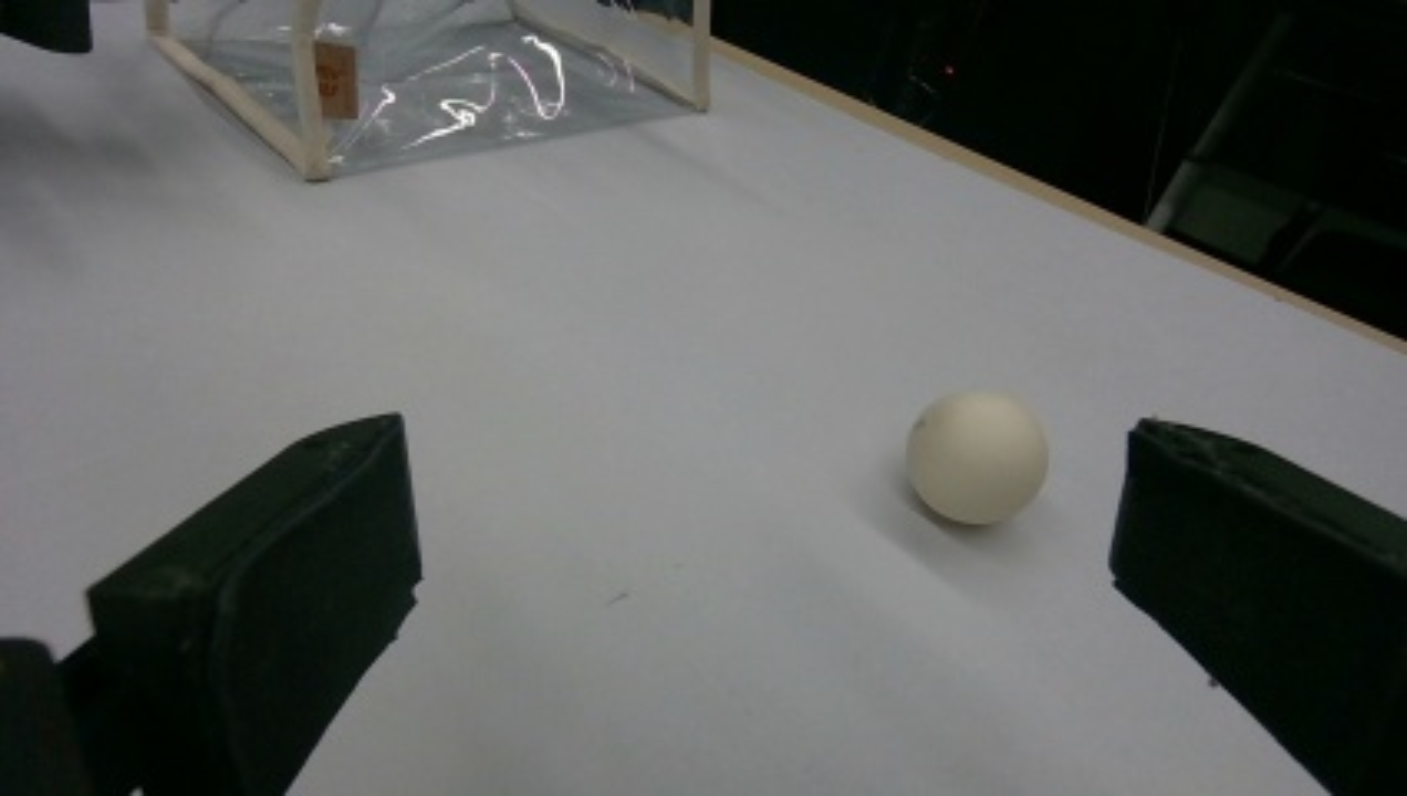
[request] Sliding the camera sideways to get the white ball out of the shot quickest, which way should it move, left or right?
(a) right
(b) left
[reply] b
[request] Splitting the image down the middle and listing items per half, on which half's list, left or right, does the white ball appear?
(a) right
(b) left
[reply] a
